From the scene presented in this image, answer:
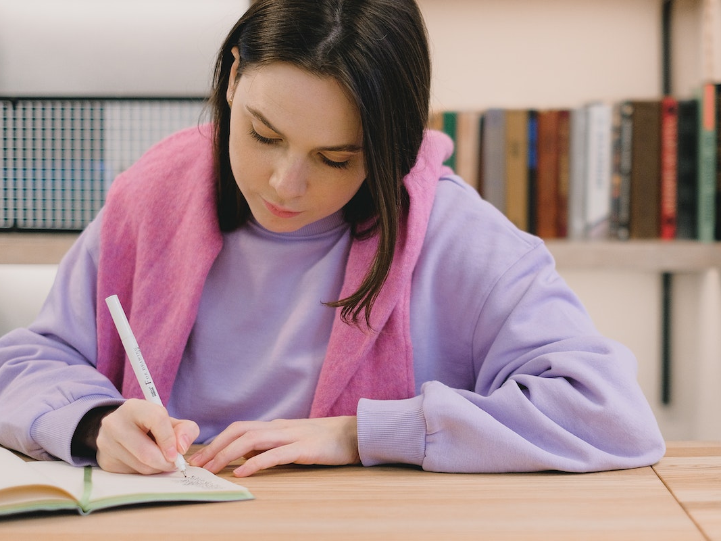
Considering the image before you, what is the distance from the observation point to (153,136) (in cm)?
155

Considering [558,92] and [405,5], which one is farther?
[558,92]

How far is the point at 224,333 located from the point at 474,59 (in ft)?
3.38

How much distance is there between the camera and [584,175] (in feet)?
5.20

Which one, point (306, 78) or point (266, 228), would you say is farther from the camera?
point (266, 228)

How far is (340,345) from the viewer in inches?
39.1

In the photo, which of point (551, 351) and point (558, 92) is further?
point (558, 92)

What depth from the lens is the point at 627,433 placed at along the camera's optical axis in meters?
0.83

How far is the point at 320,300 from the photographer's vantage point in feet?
3.42

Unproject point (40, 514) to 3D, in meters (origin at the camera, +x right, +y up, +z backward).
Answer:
(-0.27, -0.21, -0.68)

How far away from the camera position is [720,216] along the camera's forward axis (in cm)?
153

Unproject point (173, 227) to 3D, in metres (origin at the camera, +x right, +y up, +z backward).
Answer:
(-0.25, 0.06, -1.07)

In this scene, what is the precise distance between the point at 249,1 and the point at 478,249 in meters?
0.85

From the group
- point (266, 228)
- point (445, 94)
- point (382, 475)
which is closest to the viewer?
point (382, 475)

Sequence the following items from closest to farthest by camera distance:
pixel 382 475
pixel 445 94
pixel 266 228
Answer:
pixel 382 475 → pixel 266 228 → pixel 445 94

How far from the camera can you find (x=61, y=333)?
102 centimetres

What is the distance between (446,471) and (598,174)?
94cm

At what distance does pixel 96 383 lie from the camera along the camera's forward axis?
3.04ft

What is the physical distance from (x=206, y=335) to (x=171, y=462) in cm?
31

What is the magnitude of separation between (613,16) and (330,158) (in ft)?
3.91

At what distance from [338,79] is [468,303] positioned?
343mm

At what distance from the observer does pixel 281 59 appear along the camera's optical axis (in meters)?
0.83

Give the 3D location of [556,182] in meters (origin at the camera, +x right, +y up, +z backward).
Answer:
(0.38, 0.17, -1.59)
